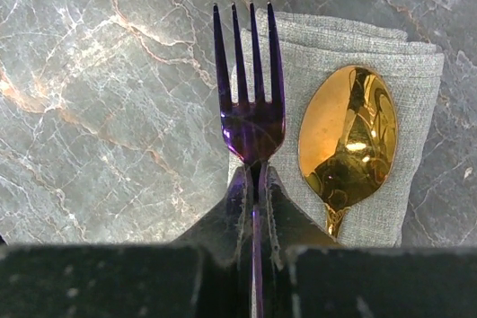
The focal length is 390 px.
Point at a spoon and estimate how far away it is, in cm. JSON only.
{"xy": [349, 125], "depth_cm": 16.1}
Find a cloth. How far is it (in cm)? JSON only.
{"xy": [326, 43], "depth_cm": 17.9}
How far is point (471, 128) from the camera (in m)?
0.192
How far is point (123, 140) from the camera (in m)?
0.192
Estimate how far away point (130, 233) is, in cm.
19.8
